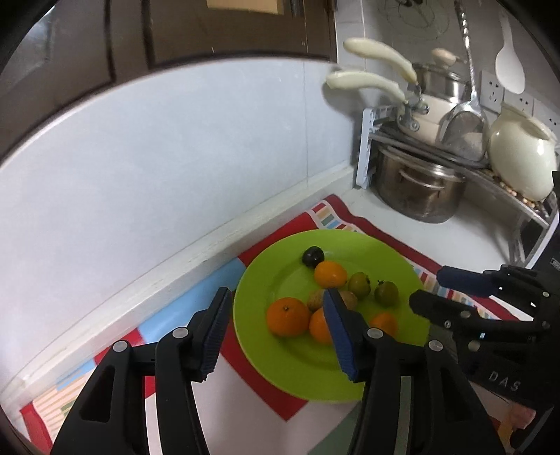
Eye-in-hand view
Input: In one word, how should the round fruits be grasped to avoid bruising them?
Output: Gently
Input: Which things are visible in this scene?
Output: The scene contains a round plate of assorted fruit on a striped cloth, several pots on and under a metal rack, hanging utensils, and black gripper fingers.
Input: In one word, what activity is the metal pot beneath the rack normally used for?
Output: Cooking
Input: Which of the spot at pixel (454, 203) or the spot at pixel (183, 363) is the shorter distance from the camera?
Output: The spot at pixel (183, 363)
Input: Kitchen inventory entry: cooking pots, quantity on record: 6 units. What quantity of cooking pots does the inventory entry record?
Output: The inventory entry records a quantity of 6 units.
Input: What's the z-distance of the spot at pixel (205, 212) from the camera, in mm?
Output: 231 mm
